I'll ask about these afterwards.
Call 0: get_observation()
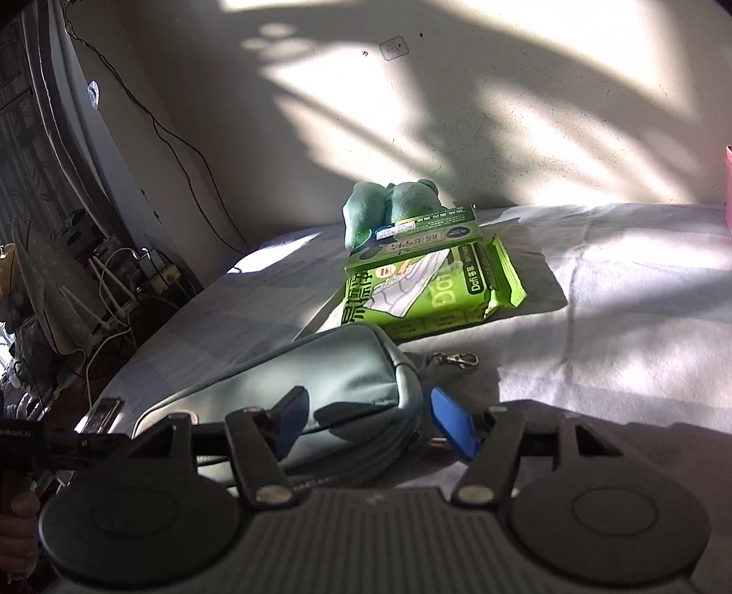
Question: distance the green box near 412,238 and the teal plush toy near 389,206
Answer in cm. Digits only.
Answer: 7.5

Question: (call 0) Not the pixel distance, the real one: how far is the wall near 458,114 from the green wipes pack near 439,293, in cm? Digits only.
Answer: 23.4

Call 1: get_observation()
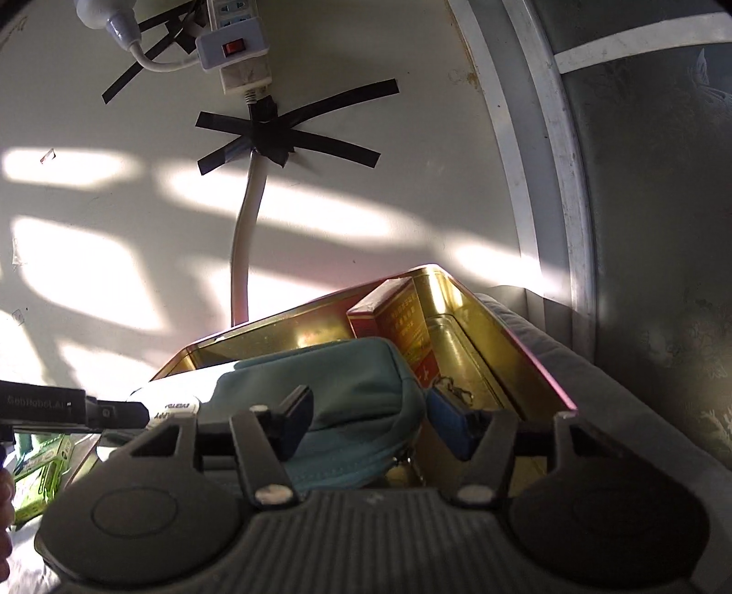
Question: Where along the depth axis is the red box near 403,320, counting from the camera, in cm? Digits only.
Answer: 23.5

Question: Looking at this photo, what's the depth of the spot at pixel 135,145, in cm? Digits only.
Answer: 28.8

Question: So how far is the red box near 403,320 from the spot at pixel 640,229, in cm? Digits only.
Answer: 25.7

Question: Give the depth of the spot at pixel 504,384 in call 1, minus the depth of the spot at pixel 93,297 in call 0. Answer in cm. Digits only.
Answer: -43.3

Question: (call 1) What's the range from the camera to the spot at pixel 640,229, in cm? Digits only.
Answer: 25.1

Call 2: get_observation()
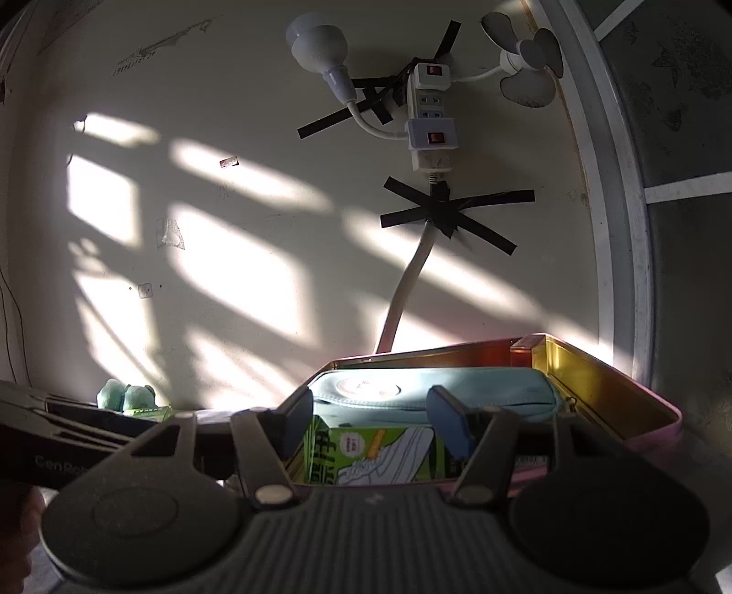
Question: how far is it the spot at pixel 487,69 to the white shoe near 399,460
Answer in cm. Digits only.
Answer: 56.3

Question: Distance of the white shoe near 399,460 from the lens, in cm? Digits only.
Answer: 20.8

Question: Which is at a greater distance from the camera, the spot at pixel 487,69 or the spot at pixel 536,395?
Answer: spot at pixel 487,69

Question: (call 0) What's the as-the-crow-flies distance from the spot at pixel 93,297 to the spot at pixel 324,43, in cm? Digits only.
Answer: 77.8

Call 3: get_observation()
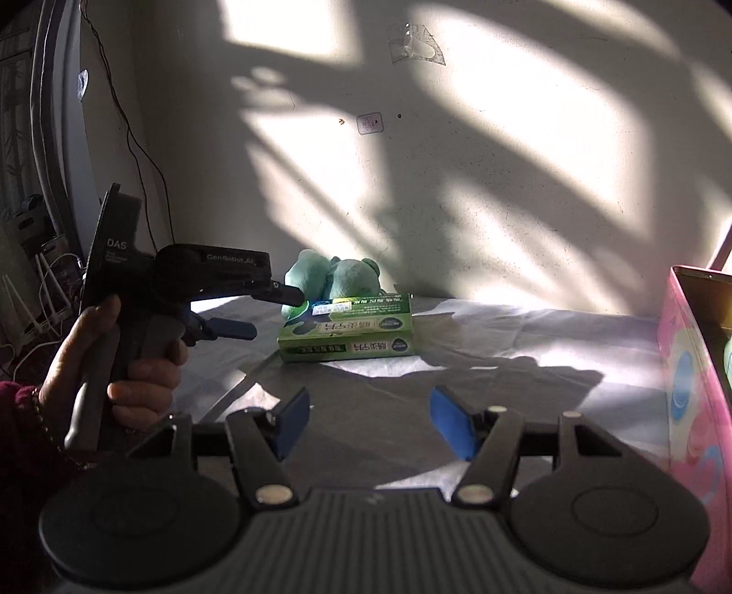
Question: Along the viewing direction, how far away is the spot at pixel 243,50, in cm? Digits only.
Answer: 36.3

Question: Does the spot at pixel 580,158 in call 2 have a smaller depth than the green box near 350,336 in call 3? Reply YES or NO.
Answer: NO.

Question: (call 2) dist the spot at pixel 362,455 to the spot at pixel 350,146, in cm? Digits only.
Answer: 41.5

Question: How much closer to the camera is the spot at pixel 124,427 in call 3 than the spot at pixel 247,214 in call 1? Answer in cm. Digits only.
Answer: 18.9

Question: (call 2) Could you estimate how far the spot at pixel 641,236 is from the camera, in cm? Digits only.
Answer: 37.7

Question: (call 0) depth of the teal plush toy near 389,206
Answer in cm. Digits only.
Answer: 35.6

